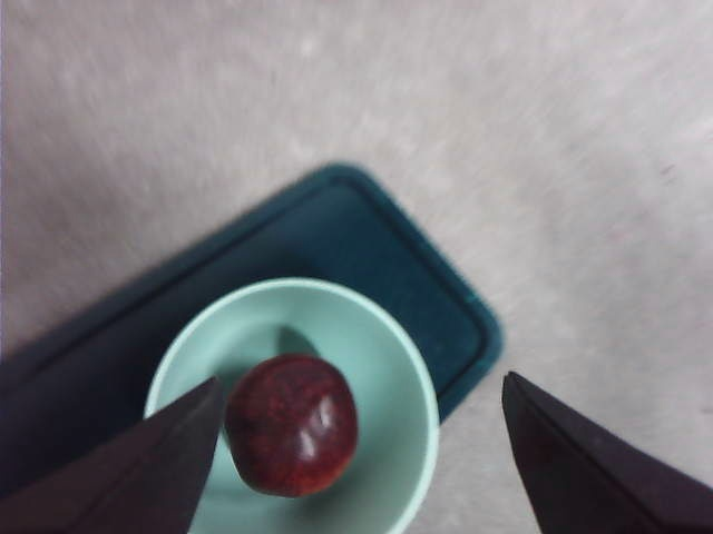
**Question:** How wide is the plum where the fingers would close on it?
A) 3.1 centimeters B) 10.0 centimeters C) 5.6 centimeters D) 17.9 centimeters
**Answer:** C) 5.6 centimeters

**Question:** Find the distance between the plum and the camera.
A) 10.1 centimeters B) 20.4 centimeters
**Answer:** B) 20.4 centimeters

